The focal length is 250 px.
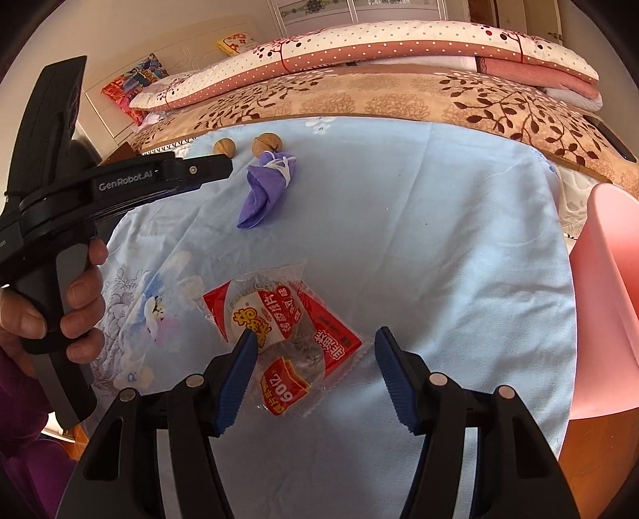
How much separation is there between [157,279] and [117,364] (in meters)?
0.091

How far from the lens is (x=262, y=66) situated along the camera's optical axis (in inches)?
20.51

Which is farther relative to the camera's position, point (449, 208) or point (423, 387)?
point (449, 208)

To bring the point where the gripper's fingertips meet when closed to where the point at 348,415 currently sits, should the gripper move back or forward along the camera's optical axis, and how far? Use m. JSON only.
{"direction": "back", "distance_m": 0.023}

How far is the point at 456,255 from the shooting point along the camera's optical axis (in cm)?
14.1

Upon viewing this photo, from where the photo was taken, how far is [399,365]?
8.4 centimetres

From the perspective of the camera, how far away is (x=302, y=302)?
12.9 cm

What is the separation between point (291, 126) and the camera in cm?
29.7

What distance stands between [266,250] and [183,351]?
3.87 inches

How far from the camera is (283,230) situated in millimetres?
194

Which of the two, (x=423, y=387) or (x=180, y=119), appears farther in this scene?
(x=180, y=119)

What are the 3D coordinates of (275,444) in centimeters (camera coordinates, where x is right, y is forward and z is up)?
(-2.2, 10.4, -9.1)

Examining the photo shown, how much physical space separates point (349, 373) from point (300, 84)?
1.877 feet

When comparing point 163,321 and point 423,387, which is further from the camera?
point 163,321

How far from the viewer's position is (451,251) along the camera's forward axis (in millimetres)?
145

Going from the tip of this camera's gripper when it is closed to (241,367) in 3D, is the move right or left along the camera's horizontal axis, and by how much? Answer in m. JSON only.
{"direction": "left", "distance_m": 0.032}

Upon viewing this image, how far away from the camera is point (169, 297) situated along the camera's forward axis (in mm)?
182

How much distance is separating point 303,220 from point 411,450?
0.174 metres

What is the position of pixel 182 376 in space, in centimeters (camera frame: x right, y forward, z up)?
(-9.1, 13.8, -7.2)

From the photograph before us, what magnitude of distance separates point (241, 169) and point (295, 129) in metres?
0.093

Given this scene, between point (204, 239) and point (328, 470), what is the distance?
20.8 centimetres

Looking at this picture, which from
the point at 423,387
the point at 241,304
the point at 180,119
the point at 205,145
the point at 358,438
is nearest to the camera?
the point at 423,387

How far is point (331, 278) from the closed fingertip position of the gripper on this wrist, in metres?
0.044

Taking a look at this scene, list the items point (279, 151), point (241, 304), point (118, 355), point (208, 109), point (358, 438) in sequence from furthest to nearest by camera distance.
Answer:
point (208, 109)
point (279, 151)
point (118, 355)
point (241, 304)
point (358, 438)

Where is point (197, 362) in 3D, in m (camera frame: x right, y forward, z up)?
(-0.080, 0.143, -0.061)

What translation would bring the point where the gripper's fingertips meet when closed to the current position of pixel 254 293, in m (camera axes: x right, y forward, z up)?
(-0.035, 0.001, 0.024)

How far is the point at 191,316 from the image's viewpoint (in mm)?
165
